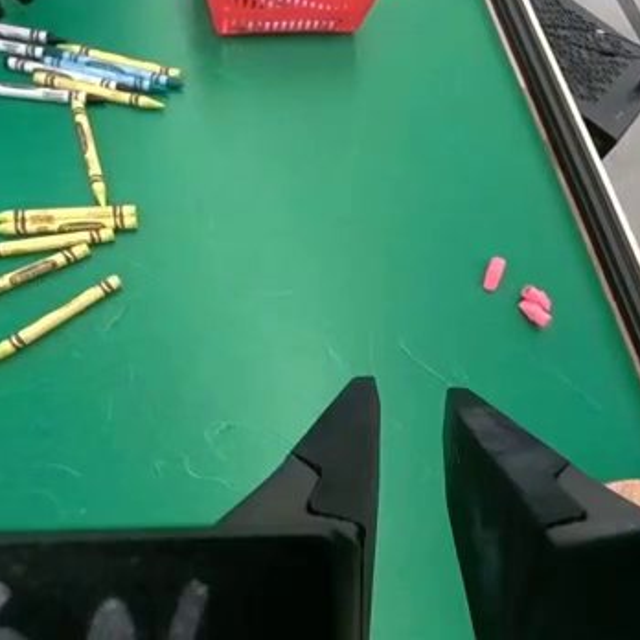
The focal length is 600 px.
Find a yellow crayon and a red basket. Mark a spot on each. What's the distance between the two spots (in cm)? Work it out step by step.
Yellow crayon: at (50, 320), depth ≈ 36.3 cm
Red basket: at (254, 8), depth ≈ 47.9 cm
Offset across the image ≈ 26.9 cm
Depth offset = 47.9 - 36.3 = 11.6 cm
Total distance = √(offset across the image² + depth offset²) = √(26.9² + 11.6²) = 29.3 cm
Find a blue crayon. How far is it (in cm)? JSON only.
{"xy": [144, 80], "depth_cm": 45.3}
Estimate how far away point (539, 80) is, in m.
0.54
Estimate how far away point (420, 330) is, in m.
0.42
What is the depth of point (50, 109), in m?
0.43
